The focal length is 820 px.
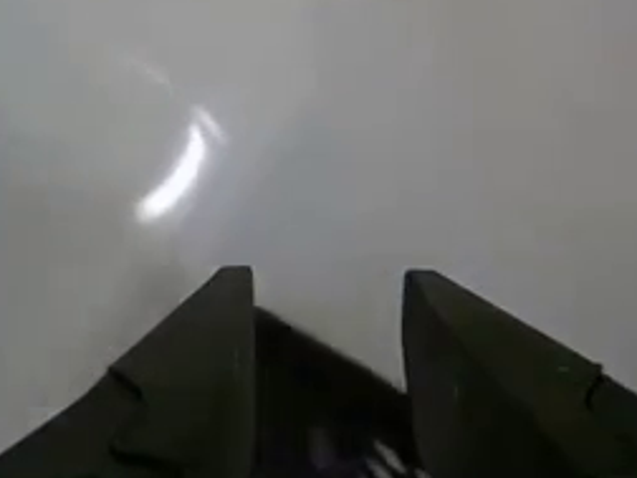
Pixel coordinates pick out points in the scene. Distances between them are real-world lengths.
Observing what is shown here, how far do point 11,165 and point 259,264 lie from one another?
0.318 ft

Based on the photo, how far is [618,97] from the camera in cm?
37.0

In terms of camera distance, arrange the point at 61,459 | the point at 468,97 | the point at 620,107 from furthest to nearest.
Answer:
the point at 620,107, the point at 468,97, the point at 61,459

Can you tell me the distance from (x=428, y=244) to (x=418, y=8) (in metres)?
0.095

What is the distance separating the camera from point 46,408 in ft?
0.929

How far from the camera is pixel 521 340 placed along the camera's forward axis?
8.6 centimetres

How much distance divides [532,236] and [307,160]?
4.29 inches

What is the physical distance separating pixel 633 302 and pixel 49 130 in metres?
0.266

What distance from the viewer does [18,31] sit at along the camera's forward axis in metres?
0.267

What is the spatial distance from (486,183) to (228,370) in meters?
0.283

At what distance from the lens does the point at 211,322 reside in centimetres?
8.7

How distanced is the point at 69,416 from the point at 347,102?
0.861 feet

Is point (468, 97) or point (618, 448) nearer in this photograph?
point (618, 448)

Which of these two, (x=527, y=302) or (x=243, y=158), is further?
(x=527, y=302)

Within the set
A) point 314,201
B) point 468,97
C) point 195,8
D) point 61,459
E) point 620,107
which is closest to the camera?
point 61,459

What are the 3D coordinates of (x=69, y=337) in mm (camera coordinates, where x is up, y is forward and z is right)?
(-34, 284, -87)

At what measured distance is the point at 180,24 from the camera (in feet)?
0.949

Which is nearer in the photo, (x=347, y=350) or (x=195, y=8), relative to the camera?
(x=195, y=8)

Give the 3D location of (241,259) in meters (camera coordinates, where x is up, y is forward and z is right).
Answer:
(-0.007, 0.307, -0.029)

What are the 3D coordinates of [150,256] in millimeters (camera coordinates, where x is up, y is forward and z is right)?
(-6, 293, -61)

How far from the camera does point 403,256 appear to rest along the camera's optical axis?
1.096 feet

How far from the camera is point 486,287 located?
0.351m

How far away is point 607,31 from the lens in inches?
14.39
